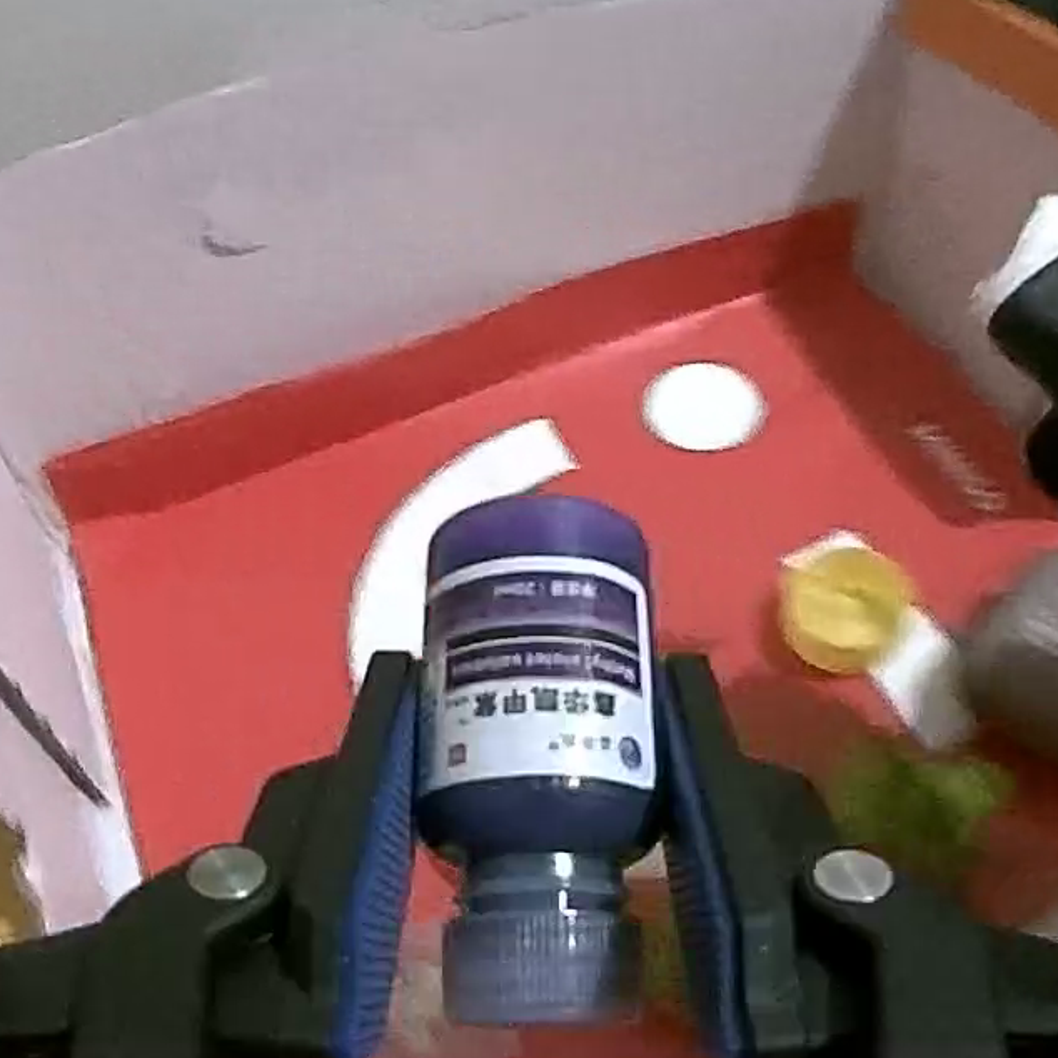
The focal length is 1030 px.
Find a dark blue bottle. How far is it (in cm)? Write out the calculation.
Pixel: (539, 634)
Endpoints: (419, 755), (656, 763)
Span in pixels = sqrt((656 - 419)^2 + (763 - 755)^2) = 237 px
Physical span ≈ 2.5 cm
Depth = focal length * physical span / span in pixels = 1030 * 2.5 / 237 = 10.9 cm
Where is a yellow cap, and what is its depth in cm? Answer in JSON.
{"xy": [846, 604], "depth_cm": 23.8}
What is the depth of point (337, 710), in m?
0.238
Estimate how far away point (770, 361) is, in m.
0.314
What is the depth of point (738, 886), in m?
0.077
